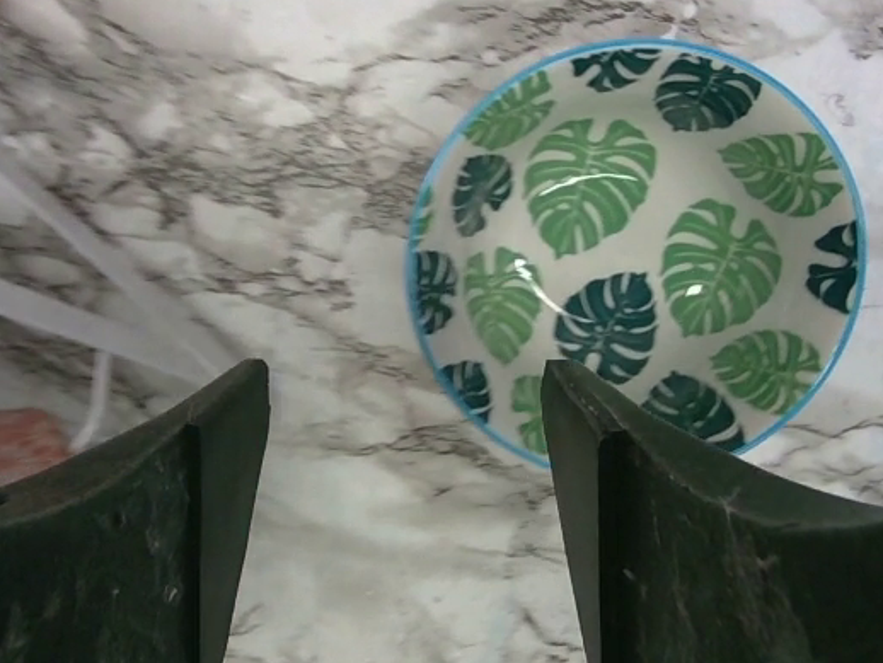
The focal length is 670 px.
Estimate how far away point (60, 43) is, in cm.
23.6
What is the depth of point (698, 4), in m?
0.218
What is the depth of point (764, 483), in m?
0.079
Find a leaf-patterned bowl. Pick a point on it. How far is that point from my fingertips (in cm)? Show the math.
Where the fingertips would meet: at (405, 370), depth ≈ 14.9 cm
Leaf-patterned bowl: at (640, 215), depth ≈ 22.2 cm
Forward = object depth - fingertip depth = 22.2 - 14.9 = 7.3 cm
Right of the fingertips ≈ 7.4 cm
Down from the fingertips ≈ -4.2 cm
Distance = √(forward² + right² + down²) = √(7.3² + 7.4² + (-4.2)²) = 11.2 cm
